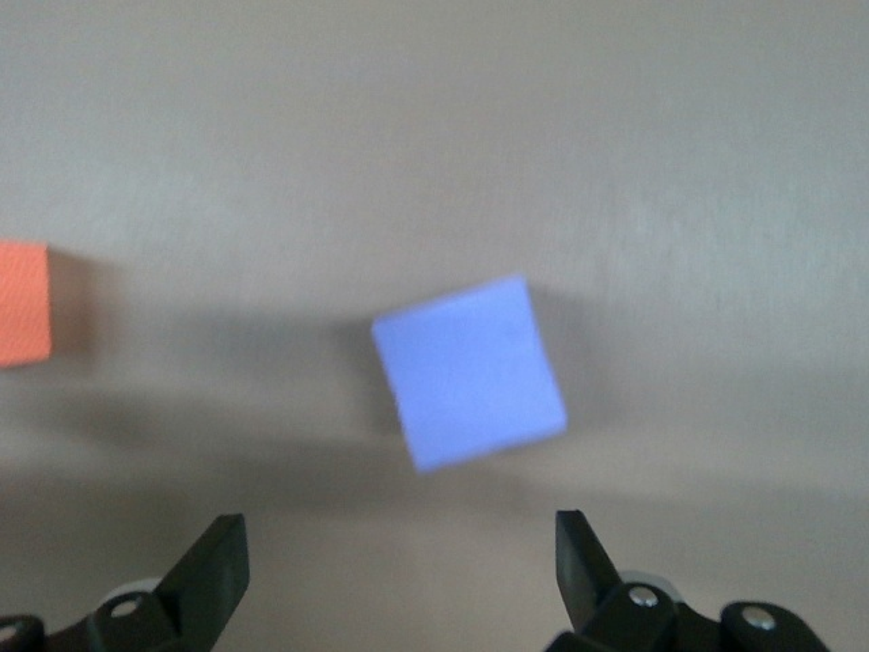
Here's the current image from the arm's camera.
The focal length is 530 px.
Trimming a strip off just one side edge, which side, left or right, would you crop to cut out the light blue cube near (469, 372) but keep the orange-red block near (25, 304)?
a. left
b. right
b
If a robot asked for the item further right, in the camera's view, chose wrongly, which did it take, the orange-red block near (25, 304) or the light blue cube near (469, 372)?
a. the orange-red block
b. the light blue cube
a
